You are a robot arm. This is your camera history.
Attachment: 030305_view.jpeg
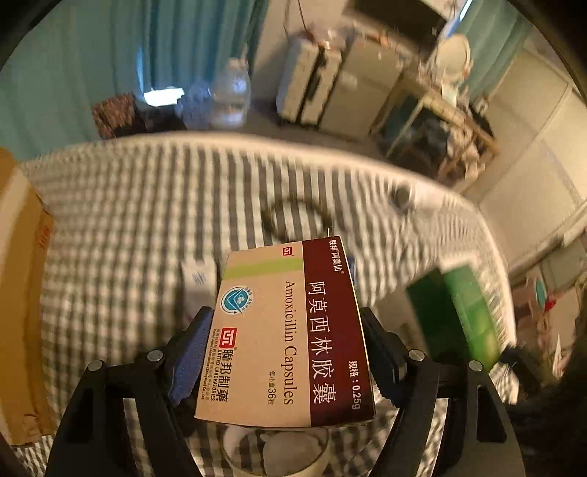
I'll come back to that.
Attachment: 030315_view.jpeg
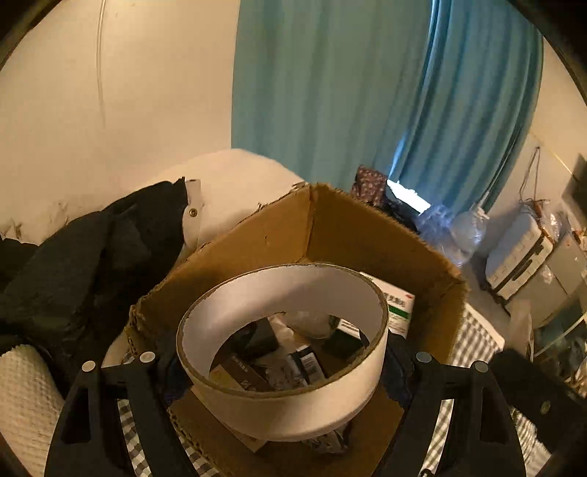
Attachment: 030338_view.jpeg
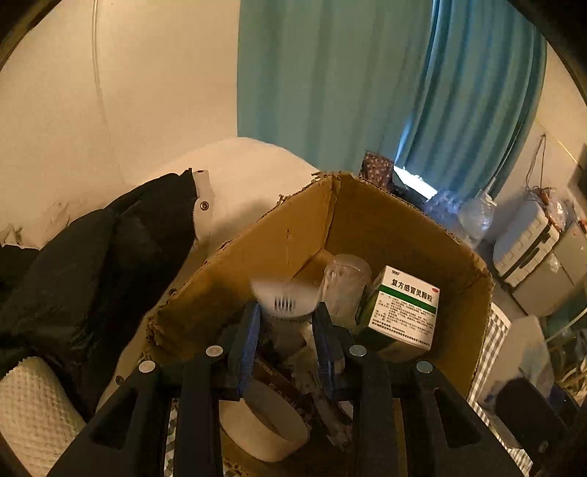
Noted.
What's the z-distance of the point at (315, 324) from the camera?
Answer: About 104 mm.
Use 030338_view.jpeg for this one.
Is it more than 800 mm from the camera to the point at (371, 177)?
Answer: yes
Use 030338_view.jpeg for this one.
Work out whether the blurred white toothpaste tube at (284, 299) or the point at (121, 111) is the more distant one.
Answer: Farther: the point at (121, 111)
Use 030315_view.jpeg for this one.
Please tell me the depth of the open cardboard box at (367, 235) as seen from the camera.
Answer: I'd estimate 259 mm.
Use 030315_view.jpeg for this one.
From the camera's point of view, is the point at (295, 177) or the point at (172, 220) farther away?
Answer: The more distant is the point at (295, 177).
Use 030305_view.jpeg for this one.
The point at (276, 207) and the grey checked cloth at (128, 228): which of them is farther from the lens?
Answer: Probably the point at (276, 207).
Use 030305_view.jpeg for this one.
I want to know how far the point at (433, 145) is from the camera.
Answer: About 1181 mm.
